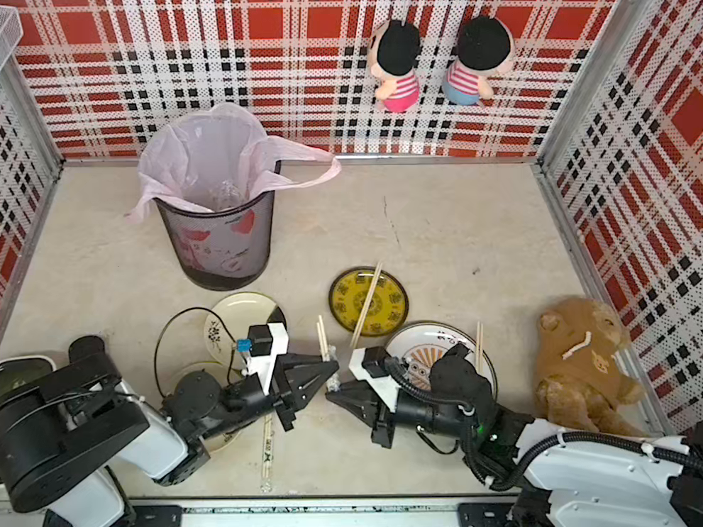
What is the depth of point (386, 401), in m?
0.69
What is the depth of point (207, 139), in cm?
94.8
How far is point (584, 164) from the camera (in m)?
1.14
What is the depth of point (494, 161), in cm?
127.0
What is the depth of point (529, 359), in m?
0.93
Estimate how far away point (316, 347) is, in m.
0.69
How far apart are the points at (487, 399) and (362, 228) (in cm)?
53.0
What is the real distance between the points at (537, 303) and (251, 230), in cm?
58.1
